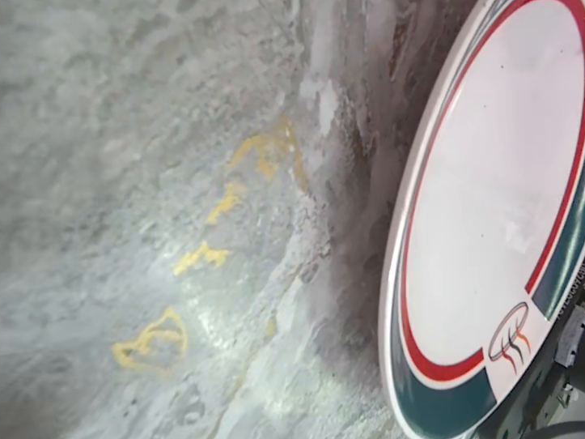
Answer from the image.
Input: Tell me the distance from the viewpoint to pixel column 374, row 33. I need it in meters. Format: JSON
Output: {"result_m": 0.132}
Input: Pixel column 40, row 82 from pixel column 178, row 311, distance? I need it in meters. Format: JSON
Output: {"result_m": 0.050}
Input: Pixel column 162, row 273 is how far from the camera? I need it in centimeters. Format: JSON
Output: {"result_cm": 11.4}
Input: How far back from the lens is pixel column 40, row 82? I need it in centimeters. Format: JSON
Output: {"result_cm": 8.8}
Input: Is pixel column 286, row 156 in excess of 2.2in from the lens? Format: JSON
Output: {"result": true}
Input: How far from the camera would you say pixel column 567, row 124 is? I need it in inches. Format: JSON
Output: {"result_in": 8.7}
